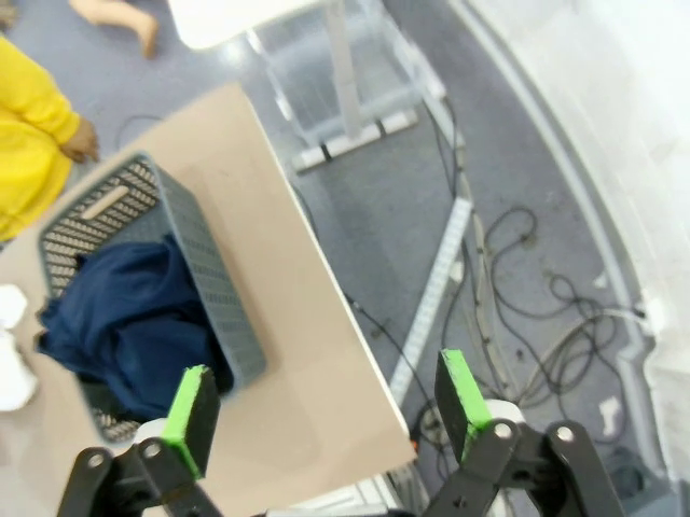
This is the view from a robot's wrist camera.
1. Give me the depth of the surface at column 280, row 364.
About 0.491 m.
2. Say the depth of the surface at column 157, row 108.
About 1.555 m.
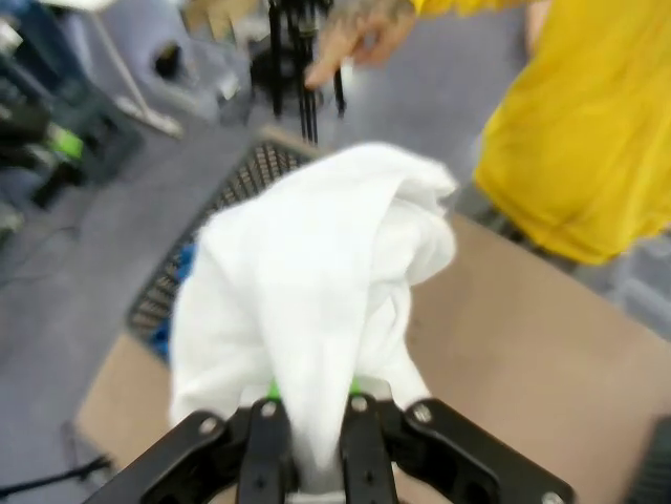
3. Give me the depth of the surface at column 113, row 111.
About 1.402 m.
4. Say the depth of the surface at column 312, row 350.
About 0.110 m.
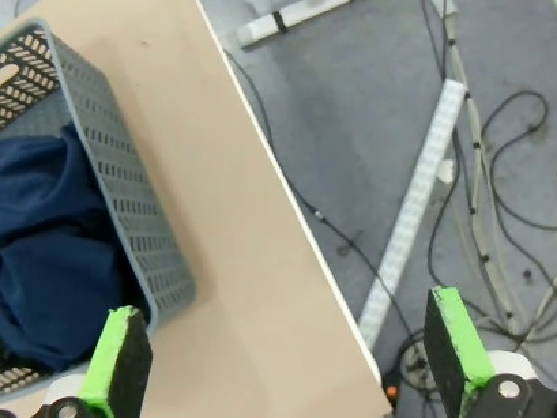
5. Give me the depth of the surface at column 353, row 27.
About 1.360 m.
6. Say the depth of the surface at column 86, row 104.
About 0.412 m.
